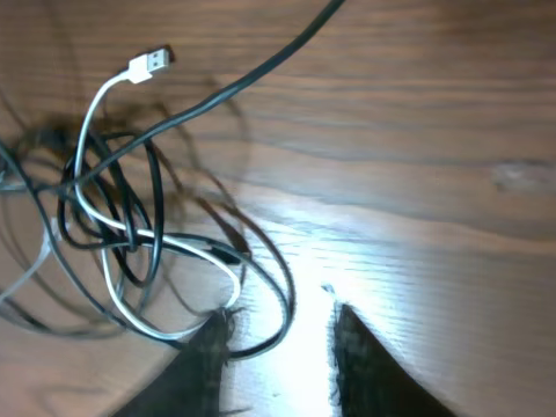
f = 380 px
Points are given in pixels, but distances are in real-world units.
<question>how far away is the spot at 321,188 from the spot at 455,85
Roughly is fine. Don't use digits.</question>
<answer>eight centimetres</answer>
<question>What's the depth to the spot at 213,178? Roughly is fine. Don't use digits.</question>
<answer>twenty-three centimetres</answer>
<question>How far does the spot at 411,147 lie from the point of view of this shot? Roughly is fine. Don't use digits.</question>
<answer>nineteen centimetres</answer>
<question>Would you say the spot at 136,243 lies more than 50 centimetres from where the camera is?</question>
<answer>no</answer>
<question>please estimate depth for the spot at 455,85
Roughly is fine. Don't use digits.</question>
<answer>eighteen centimetres</answer>
<question>Tell me the distance between the camera and the spot at 477,168. Roughly is fine. Don't use digits.</question>
<answer>eighteen centimetres</answer>
<question>What's the range from the camera to the spot at 247,90? Roughly is fine. Don't use digits.</question>
<answer>twenty-one centimetres</answer>
<question>distance camera the spot at 321,188
Roughly is fine. Don't use digits.</question>
<answer>twenty-one centimetres</answer>
